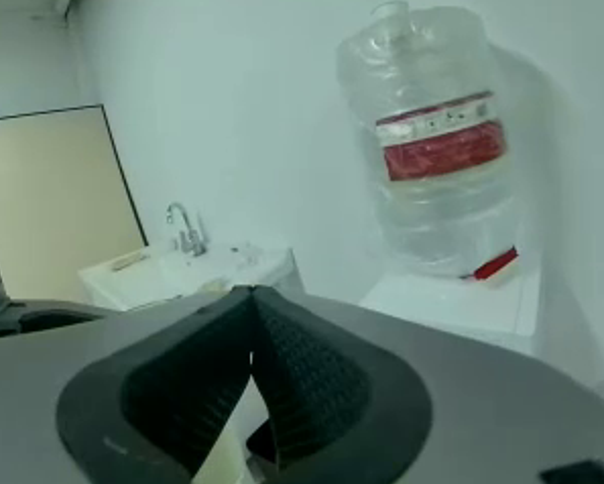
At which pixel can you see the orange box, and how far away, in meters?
I can't spot any orange box.
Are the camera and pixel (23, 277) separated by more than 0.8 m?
Yes
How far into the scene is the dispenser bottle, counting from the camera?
~0.40 m
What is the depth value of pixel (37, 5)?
~1.33 m
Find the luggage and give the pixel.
I don't see any luggage in this image.
